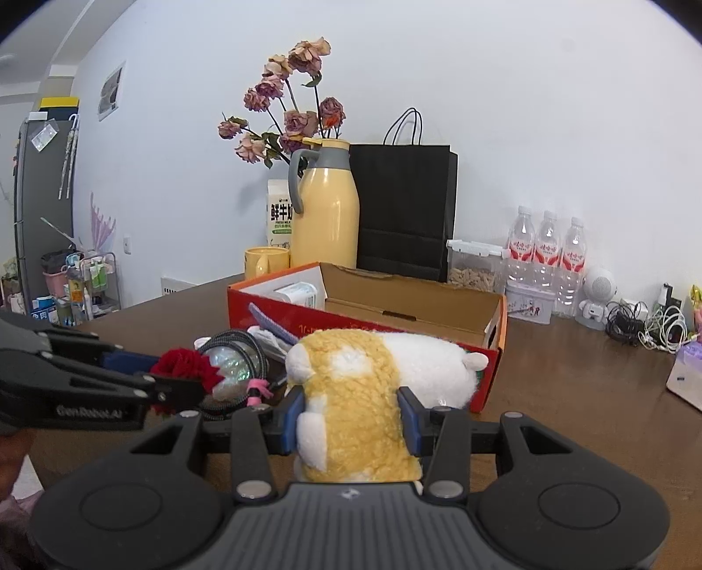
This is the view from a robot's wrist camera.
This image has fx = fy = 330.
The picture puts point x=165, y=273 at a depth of 131 cm.
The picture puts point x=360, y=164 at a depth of 69 cm.
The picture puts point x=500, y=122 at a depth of 60 cm.
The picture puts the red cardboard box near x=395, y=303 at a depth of 54 cm.
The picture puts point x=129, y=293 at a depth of 153 cm.
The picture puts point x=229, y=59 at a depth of 87 cm.
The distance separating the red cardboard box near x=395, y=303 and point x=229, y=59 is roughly 112 cm.
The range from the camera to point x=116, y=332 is 40 cm.
